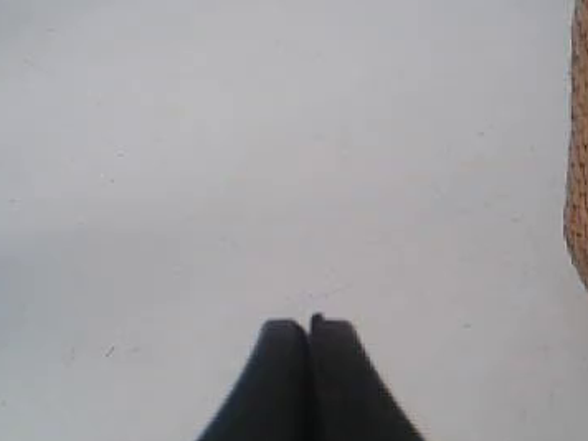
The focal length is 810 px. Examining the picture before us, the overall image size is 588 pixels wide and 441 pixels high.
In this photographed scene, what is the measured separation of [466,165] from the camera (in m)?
0.395

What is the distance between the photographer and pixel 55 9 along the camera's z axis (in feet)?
2.112

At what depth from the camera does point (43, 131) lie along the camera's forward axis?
0.487 metres

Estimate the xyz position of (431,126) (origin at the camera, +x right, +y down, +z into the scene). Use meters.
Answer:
(0.073, -0.050, 0.426)

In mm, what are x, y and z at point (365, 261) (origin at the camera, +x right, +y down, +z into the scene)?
(31, 18, 353)

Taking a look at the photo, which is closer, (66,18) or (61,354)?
(61,354)

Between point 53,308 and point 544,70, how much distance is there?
11.40 inches

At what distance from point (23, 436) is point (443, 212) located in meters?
0.197

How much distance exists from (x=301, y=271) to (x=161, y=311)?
62 mm

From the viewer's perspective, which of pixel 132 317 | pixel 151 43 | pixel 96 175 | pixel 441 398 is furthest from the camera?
pixel 151 43

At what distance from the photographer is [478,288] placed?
12.99 inches

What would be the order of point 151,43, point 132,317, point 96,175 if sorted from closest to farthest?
point 132,317
point 96,175
point 151,43

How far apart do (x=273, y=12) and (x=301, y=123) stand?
157mm

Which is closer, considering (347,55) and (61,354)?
(61,354)

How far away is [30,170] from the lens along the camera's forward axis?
45.1cm

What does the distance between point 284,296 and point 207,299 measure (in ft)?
0.110

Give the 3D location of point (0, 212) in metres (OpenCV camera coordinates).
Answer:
(-0.152, -0.005, 0.424)

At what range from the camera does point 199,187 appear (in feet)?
1.364

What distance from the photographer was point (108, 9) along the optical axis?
0.630 m

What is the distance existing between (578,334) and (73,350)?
0.647ft

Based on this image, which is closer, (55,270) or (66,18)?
(55,270)

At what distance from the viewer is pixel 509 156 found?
395 millimetres

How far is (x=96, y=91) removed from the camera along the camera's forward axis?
51.9 centimetres
